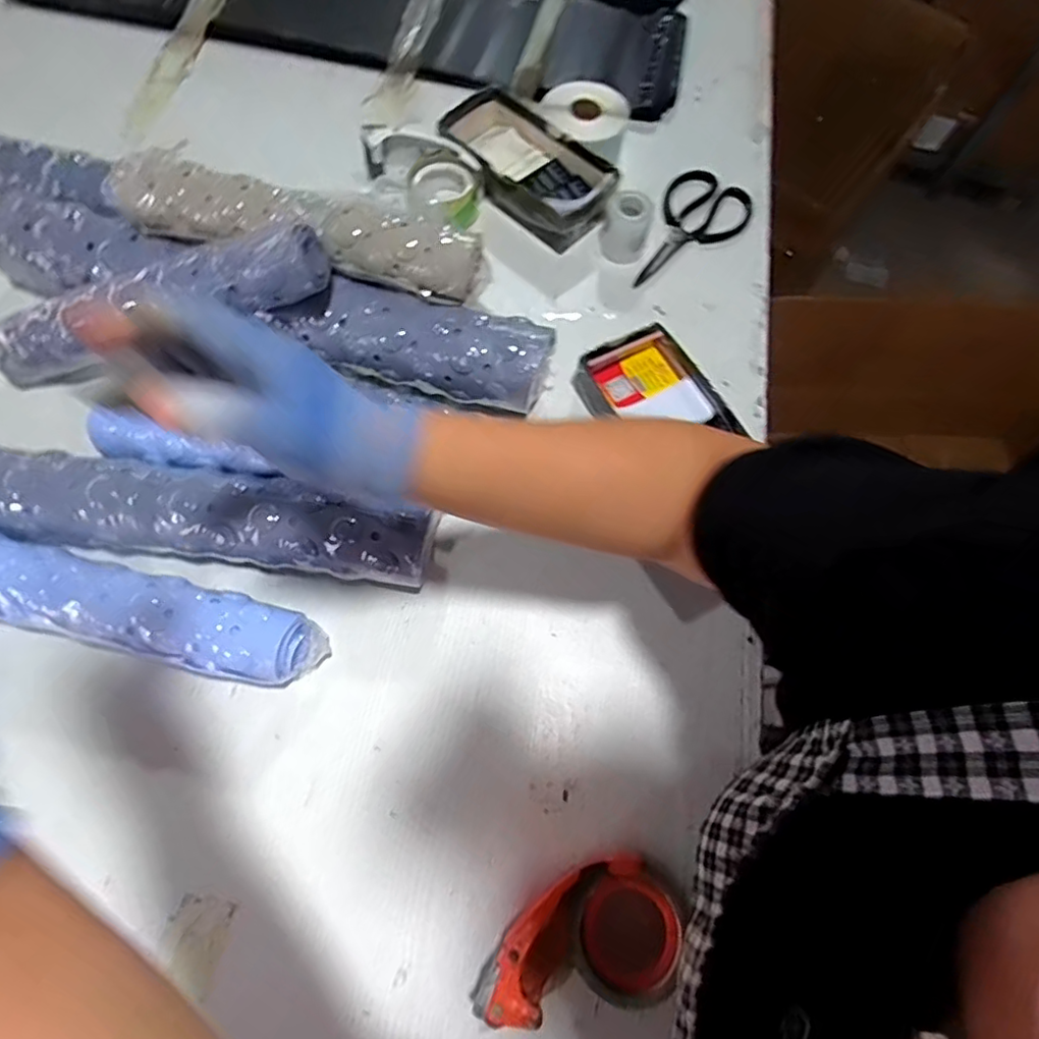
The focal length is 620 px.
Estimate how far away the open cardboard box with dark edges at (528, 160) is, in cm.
76.6
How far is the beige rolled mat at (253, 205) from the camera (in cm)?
60.3
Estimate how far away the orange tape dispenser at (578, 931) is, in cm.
46.7
